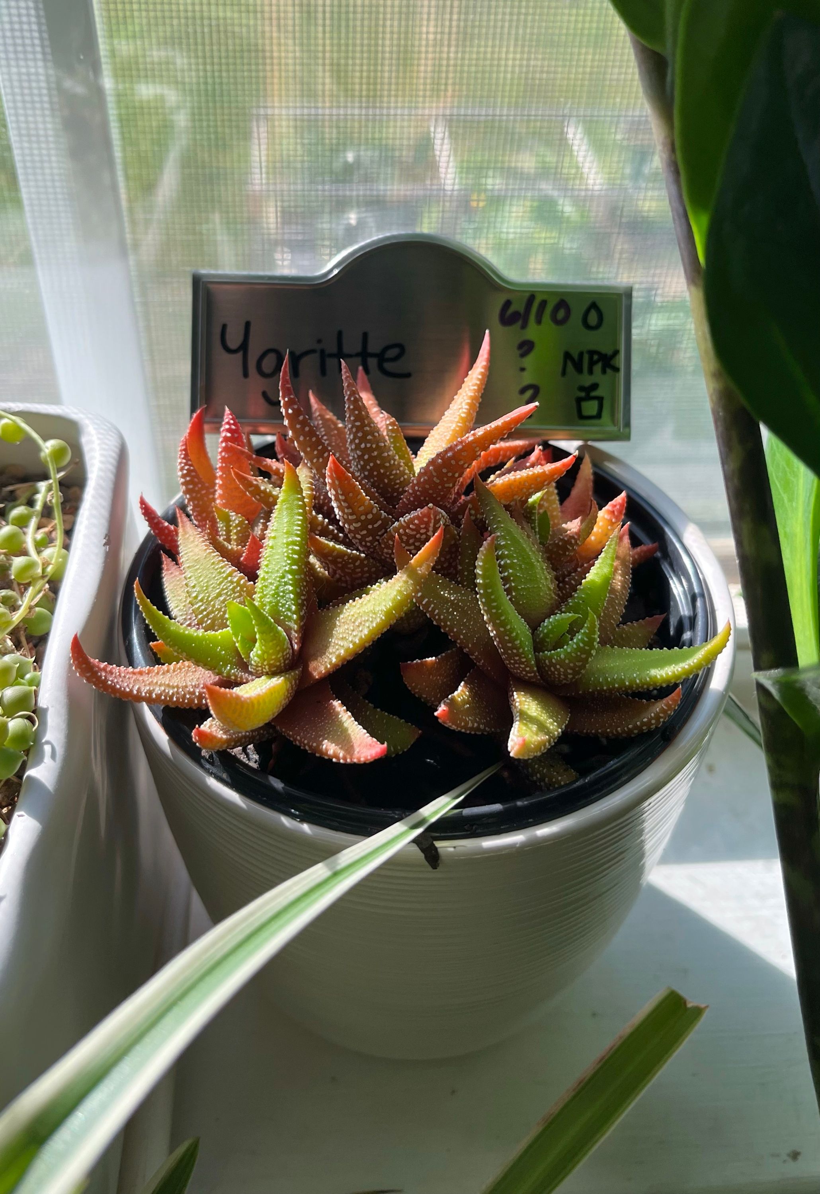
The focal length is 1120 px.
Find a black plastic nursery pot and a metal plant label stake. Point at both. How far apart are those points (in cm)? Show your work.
Black plastic nursery pot: at (442, 745), depth: about 22.8 cm
Metal plant label stake: at (413, 339), depth: about 27.6 cm
Difference across the image: about 9.4 cm
Depth difference = 27.6 - 22.8 = 4.8 cm
Distance = sqrt(difference across the image^2 + depth difference^2) = sqrt(9.4^2 + 4.8^2) = 10.6 cm
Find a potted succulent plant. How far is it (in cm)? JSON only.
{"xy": [360, 684], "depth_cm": 22.8}
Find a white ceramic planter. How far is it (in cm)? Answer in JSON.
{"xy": [455, 911], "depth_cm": 19.6}
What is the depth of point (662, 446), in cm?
37.0
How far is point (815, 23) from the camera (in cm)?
13.9
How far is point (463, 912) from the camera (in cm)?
19.7
